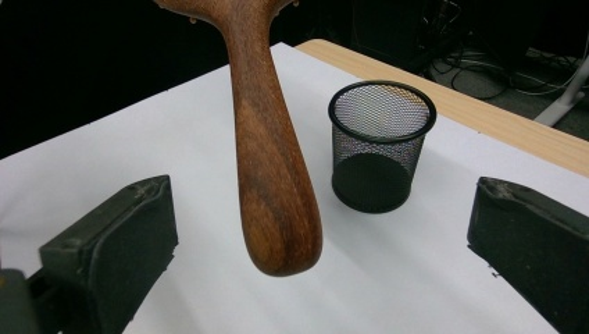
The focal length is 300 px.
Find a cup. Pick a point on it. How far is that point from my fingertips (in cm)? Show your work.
Where the fingertips would meet: at (317, 184), depth ~ 11.2 cm
Cup: at (384, 113), depth ~ 30.4 cm
Ahead = object depth - fingertip depth = 30.4 - 11.2 = 19.2 cm
Right of the fingertips ~ 8.2 cm
Down from the fingertips ~ -6.0 cm
Distance = sqrt(ahead**2 + right**2 + down**2) = sqrt(19.2**2 + 8.2**2 + (-6.0)**2) = 21.7 cm
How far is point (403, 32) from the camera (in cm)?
145.5
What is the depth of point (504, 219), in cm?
7.0
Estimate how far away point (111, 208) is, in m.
0.067
